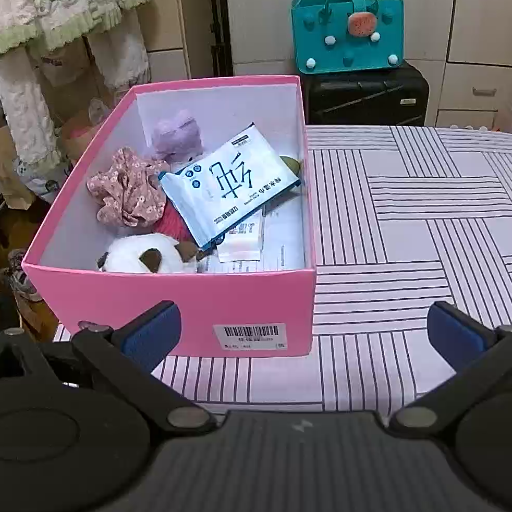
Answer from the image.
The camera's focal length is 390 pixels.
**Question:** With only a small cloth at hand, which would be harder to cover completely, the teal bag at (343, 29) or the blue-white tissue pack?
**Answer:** The teal bag

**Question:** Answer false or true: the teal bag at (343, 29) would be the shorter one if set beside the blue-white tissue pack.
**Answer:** False

